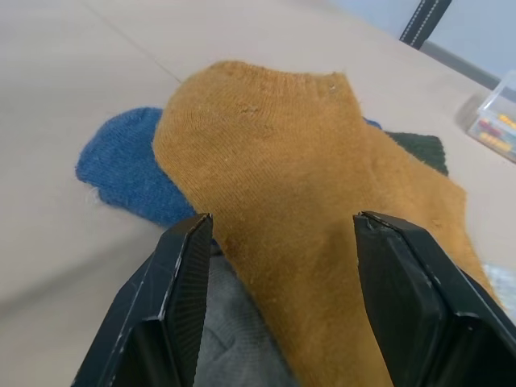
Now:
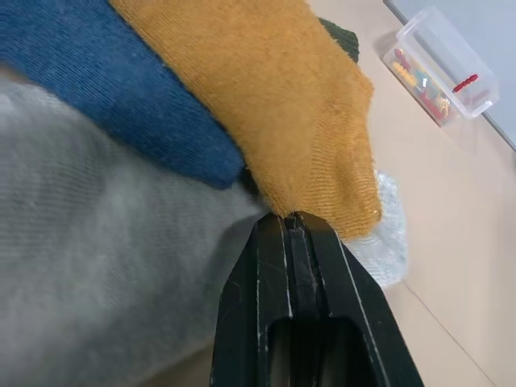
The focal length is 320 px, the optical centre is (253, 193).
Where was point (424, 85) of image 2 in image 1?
out of view
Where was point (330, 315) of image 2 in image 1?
on the gripper
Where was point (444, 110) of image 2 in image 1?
out of view
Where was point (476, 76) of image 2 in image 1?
out of view
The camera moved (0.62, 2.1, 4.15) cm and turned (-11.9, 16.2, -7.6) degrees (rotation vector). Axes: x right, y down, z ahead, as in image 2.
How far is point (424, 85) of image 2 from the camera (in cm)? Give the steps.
Same point in image 1: out of view, so can't triangulate
Depth: about 29.5 cm
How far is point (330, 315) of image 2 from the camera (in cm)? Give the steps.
Same point in image 1: it moves with the camera, so can't triangulate
Depth: about 5.6 cm
